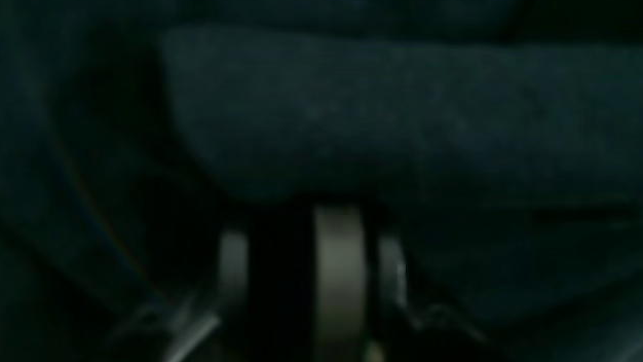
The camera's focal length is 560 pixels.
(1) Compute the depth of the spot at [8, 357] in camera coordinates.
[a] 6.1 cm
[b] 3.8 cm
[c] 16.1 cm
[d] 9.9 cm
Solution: d
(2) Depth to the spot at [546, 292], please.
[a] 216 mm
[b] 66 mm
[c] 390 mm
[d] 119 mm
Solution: d
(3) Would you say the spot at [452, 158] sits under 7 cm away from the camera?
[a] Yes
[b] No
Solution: b
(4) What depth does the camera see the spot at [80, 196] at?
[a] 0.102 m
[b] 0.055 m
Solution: a
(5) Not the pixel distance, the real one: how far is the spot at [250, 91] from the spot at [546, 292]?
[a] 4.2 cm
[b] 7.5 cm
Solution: b
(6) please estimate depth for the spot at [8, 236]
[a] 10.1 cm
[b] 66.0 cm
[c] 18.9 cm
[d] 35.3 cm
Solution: a
